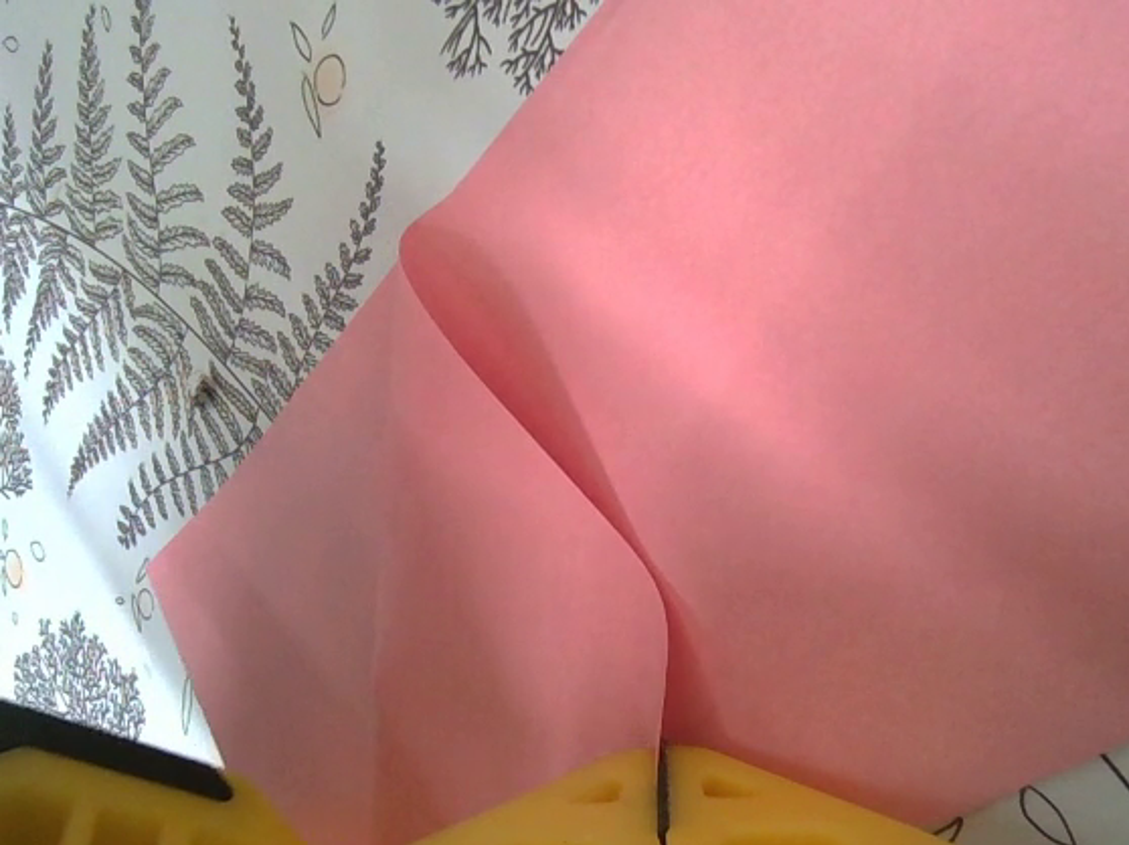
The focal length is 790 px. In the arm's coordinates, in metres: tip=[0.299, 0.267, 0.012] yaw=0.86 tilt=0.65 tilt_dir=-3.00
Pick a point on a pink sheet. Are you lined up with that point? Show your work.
Pink sheet: pixel (864, 322)
Where the gripper would land if it went straight down: (671, 779)
Error right in the picture ≈ 0.025 m
Error up in the picture ≈ 0.053 m
Picture right, in the arm's axes = (cos(yaw), sin(yaw)) = (cos(0.86), sin(0.86)) = (0.652, 0.758)
Picture up, in the arm's axes = (-sin(yaw), cos(yaw)) = (-0.758, 0.652)
Move = error right × picture right + error up × picture up = 0.025 × (0.652, 0.758) + 0.053 × (-0.758, 0.652) = (-0.024, 0.054) m
Goal = tip + move = (0.299, 0.267) + (-0.024, 0.054) = (0.275, 0.321) m
Length of the move = √((-0.024)² + 0.054²) = 0.059 m
Lined up (within 0.02 m)? 0.059 ≥ 0.02, so no
